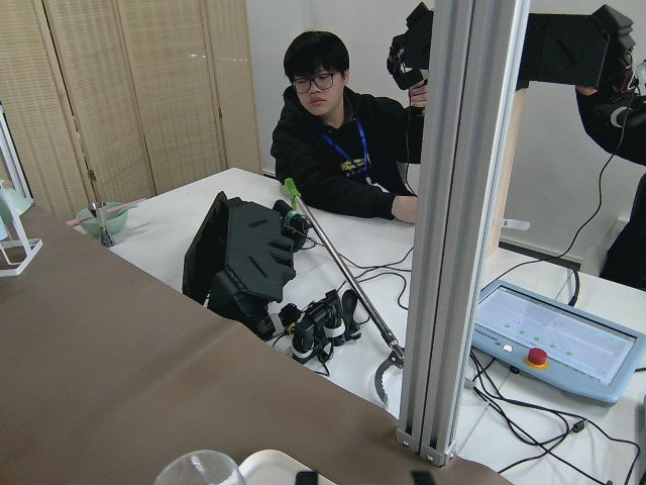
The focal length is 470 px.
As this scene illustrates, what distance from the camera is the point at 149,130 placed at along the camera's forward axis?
2.061 m

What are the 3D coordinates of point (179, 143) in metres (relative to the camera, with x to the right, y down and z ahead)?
(-0.683, -0.457, 2.200)

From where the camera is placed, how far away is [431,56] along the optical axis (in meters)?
0.363

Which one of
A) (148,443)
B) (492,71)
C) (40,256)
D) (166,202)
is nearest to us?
(492,71)

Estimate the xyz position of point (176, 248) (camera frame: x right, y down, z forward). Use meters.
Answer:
(-0.386, 0.019, 1.218)

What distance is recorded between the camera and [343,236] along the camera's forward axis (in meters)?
1.266

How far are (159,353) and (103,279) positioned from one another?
0.275 meters

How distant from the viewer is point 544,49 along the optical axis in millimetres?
866

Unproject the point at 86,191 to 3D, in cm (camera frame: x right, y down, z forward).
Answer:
(-88.9, -18.5, 174.3)

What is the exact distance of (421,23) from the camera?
998mm

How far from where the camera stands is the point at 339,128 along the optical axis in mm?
1571

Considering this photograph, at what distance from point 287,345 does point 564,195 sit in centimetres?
178.8

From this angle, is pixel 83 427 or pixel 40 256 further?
pixel 40 256

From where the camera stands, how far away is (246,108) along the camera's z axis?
8.328ft

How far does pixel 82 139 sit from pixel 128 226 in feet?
1.847

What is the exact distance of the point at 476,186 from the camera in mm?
384

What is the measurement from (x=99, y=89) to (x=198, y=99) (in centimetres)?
53.1

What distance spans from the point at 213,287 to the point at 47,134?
1135 millimetres

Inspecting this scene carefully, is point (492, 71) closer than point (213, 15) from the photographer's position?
Yes

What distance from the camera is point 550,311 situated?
0.913m

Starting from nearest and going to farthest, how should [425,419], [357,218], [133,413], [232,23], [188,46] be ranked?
[425,419] < [133,413] < [357,218] < [188,46] < [232,23]

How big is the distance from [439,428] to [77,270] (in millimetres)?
780

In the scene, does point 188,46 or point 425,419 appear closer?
point 425,419
